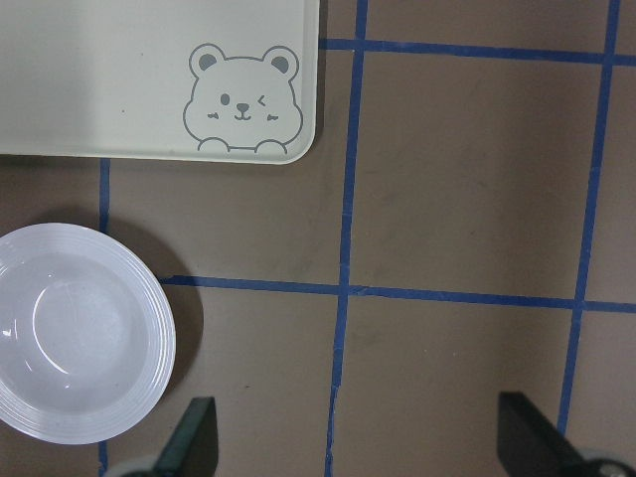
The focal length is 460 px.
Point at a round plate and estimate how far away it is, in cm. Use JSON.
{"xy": [86, 325], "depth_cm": 47.1}
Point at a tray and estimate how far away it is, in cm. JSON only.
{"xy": [189, 79], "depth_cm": 44.2}
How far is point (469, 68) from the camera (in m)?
0.438
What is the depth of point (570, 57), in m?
0.434
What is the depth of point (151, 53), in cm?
44.0
